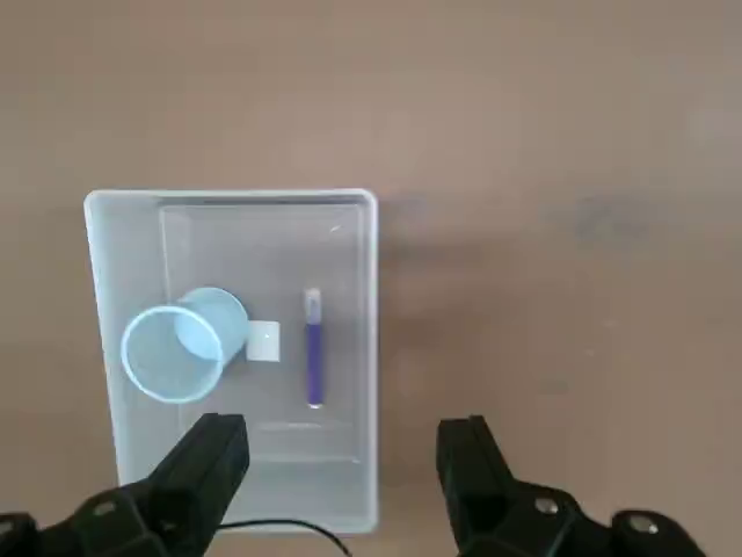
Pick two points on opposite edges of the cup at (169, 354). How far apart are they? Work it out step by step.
Physical size ≈ 12.1 cm
Edge pixels: (126, 373), (247, 323)
Apparent size = √((247 − 126)² + (373 − 323)²) = 131 px
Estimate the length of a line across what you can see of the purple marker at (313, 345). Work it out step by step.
Physical size ≈ 13.5 cm
Edge pixels: (313, 288), (315, 407)
Apparent size = √((315 − 313)² + (407 − 288)²) = 119 px
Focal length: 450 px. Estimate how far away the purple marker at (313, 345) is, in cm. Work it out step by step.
Depth = focal length × physical size / apparent size = 450 × 13.5 / 119 = 51.1 cm
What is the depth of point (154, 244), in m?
0.46
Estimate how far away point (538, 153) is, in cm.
45.5
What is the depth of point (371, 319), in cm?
39.7
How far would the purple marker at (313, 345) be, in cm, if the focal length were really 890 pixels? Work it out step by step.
Depth = focal length × physical size / apparent size = 890 × 13.5 / 119 = 101.0 cm
